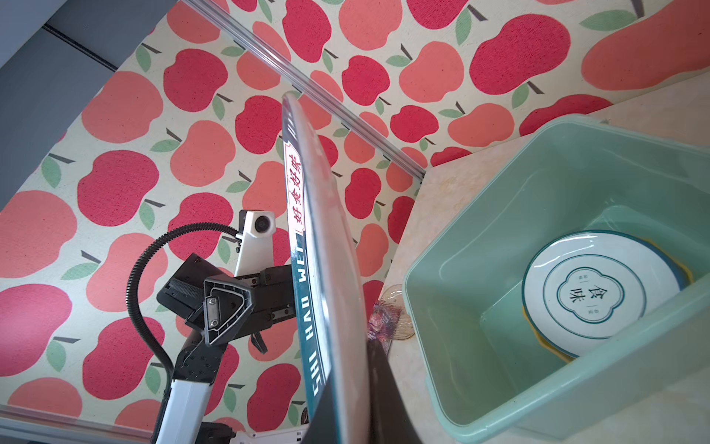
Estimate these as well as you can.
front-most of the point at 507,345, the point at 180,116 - the point at 507,345
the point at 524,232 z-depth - 434mm
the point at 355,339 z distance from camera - 73mm
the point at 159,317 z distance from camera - 648mm
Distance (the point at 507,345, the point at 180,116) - 938mm
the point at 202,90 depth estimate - 725mm
